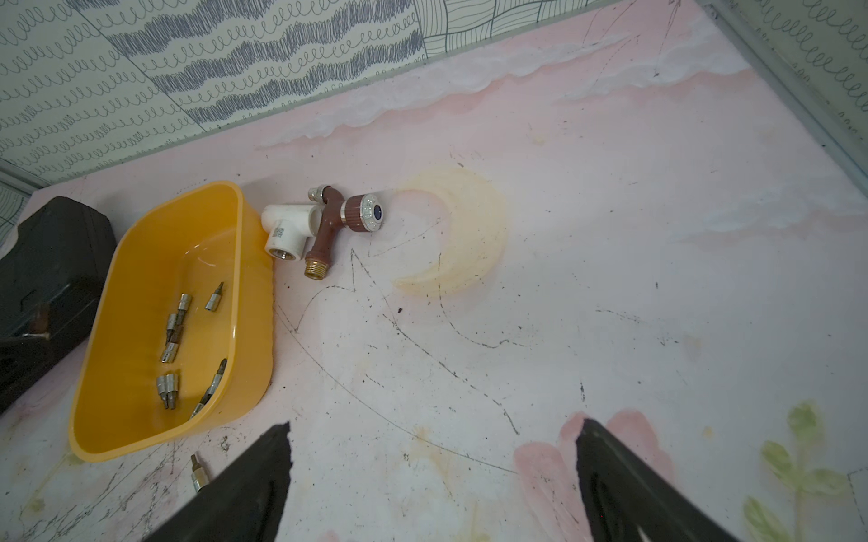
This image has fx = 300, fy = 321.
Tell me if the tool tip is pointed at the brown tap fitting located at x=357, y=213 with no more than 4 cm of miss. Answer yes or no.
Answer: No
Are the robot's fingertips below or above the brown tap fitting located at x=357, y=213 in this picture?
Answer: Below
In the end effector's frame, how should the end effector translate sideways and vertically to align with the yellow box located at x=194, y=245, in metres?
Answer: 0.309 m to the left and 0.068 m down
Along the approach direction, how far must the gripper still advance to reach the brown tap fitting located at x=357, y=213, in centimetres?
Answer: 24.0 cm
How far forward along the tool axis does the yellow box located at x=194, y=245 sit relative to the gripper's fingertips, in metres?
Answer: 0.298 m
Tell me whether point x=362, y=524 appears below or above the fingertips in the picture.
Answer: Below
